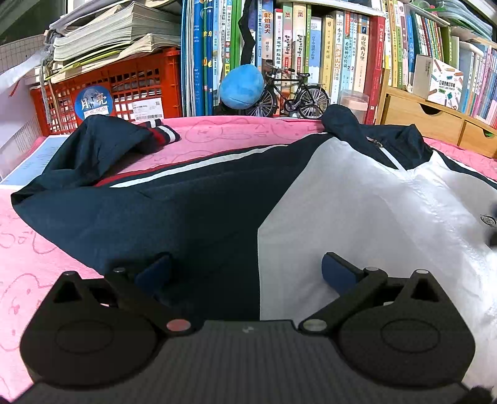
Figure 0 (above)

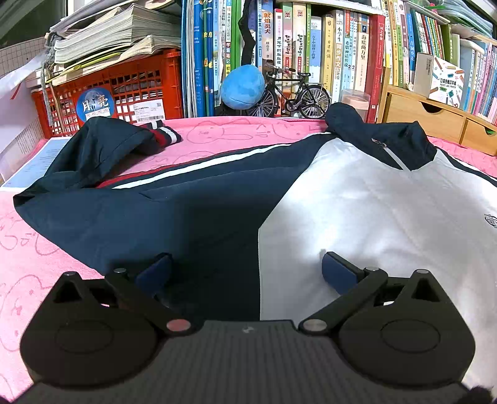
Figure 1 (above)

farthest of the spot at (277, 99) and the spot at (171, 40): The spot at (277, 99).
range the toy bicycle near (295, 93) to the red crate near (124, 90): 302 mm.
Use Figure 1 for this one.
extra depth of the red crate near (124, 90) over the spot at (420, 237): 178 mm.
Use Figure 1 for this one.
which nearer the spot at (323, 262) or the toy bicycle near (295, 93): The spot at (323, 262).
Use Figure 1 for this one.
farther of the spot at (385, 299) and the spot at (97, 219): The spot at (97, 219).
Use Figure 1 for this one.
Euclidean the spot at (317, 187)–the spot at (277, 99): 243 mm.
